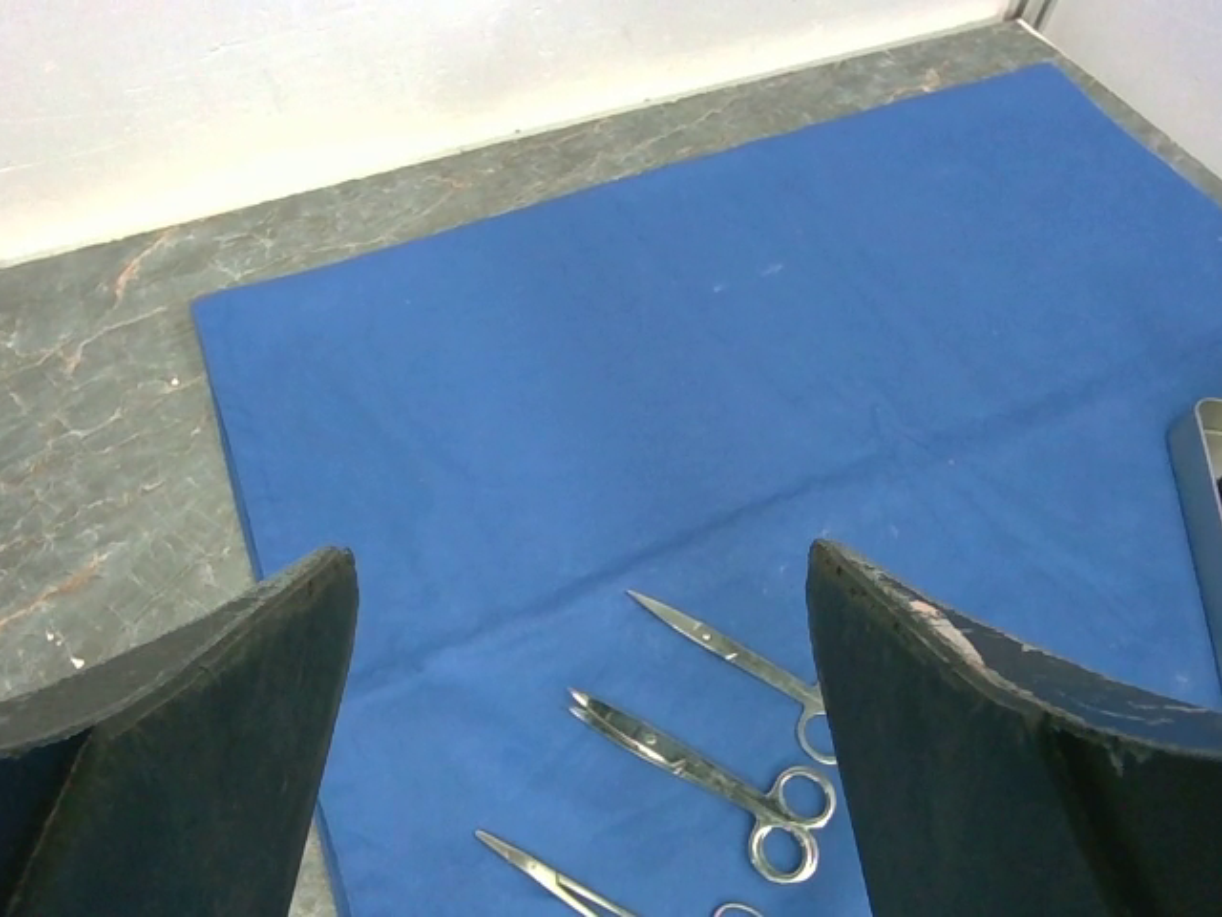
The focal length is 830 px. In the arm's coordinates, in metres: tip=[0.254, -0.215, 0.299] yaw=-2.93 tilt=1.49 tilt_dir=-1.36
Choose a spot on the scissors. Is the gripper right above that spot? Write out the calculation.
Scissors: at (613, 721)
Where the gripper would land: (574, 847)
Gap right in the image: about 0.019 m
Gap up in the image: about 0.057 m
Image right, in the arm's axes = (cos(yaw), sin(yaw)) = (cos(-2.93), sin(-2.93)) = (-0.978, -0.210)
Image up, in the arm's axes = (-sin(yaw), cos(yaw)) = (0.210, -0.978)
Move = gap right * image right + gap up * image up = 0.019 * (-0.978, -0.210) + 0.057 * (0.210, -0.978) = (-0.007, -0.060) m
Goal = tip + move = (0.254, -0.215) + (-0.007, -0.060) = (0.247, -0.275) m
Length of the move = sqrt((-0.007)^2 + (-0.060)^2) = 0.060 m
Lined up (within 0.02 m)? 0.060 >= 0.02, so no
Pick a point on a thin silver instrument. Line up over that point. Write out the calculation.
Thin silver instrument: at (533, 864)
Where the gripper would land: (574, 847)
Gap right in the image: about -0.019 m
Gap up in the image: about -0.007 m
Image right, in the arm's axes = (cos(yaw), sin(yaw)) = (cos(-2.93), sin(-2.93)) = (-0.978, -0.210)
Image up, in the arm's axes = (-sin(yaw), cos(yaw)) = (0.210, -0.978)
Move = gap right * image right + gap up * image up = -0.019 * (-0.978, -0.210) + (-0.007) * (0.210, -0.978) = (0.017, 0.011) m
Goal = tip + move = (0.254, -0.215) + (0.017, 0.011) = (0.271, -0.204) m
Length of the move = sqrt(0.017^2 + 0.011^2) = 0.02025 m
Lined up before the move (within 0.02 m)? 0.02025 >= 0.02, so no
